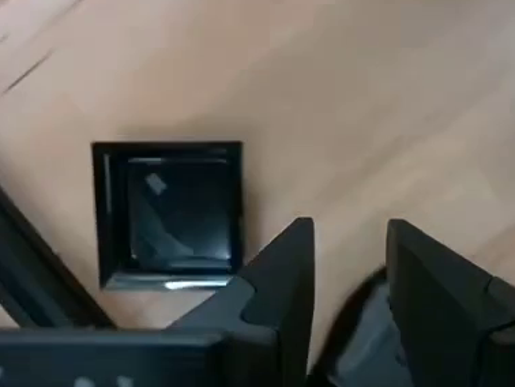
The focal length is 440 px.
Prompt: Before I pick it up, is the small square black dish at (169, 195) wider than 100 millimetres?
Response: no

